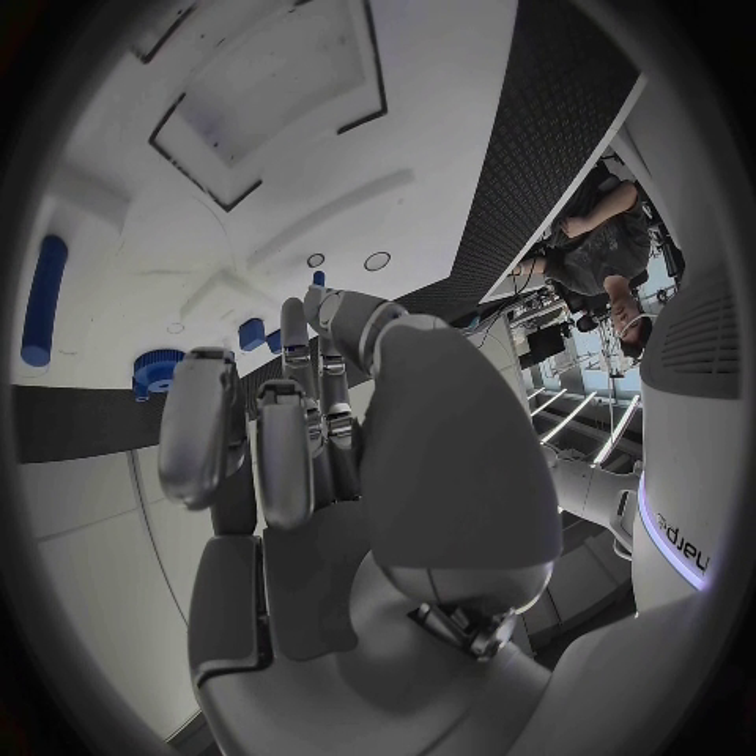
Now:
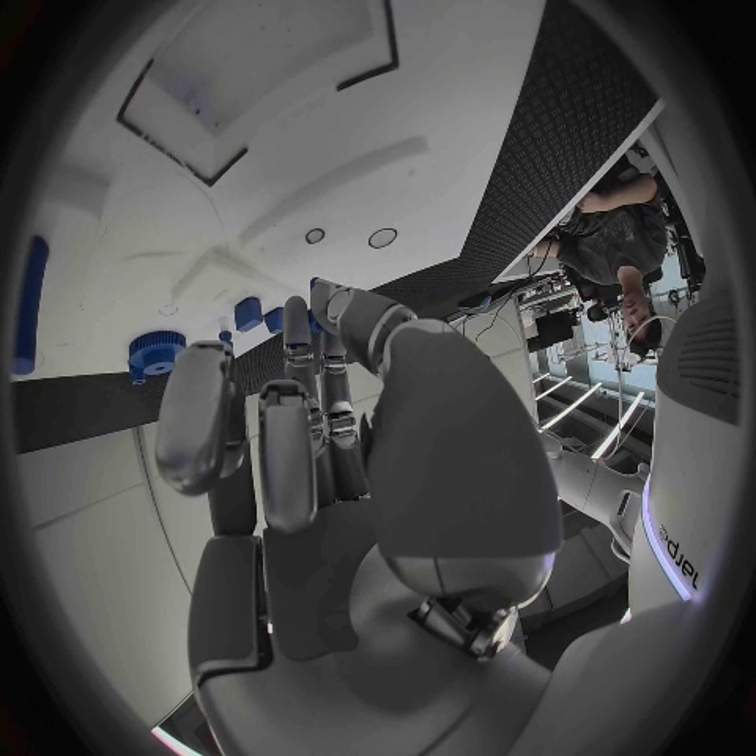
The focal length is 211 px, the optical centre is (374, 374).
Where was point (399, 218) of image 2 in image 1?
[391, 242]
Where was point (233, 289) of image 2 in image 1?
[239, 309]
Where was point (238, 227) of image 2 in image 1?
[246, 250]
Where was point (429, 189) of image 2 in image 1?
[417, 215]
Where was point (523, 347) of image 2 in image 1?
[515, 364]
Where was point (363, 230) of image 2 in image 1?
[359, 254]
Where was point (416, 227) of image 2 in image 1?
[407, 250]
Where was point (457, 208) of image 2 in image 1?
[444, 231]
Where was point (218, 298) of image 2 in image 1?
[224, 318]
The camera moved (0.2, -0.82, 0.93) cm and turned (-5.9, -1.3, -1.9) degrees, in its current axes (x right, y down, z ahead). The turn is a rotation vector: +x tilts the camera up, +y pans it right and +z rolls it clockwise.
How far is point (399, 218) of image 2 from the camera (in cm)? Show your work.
Match in image 1: (391, 242)
Lens distortion: too large to triangulate
Estimated depth: about 13.2 cm
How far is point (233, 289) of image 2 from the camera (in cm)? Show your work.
Match in image 1: (239, 309)
Lens distortion: too large to triangulate
Estimated depth: about 13.3 cm
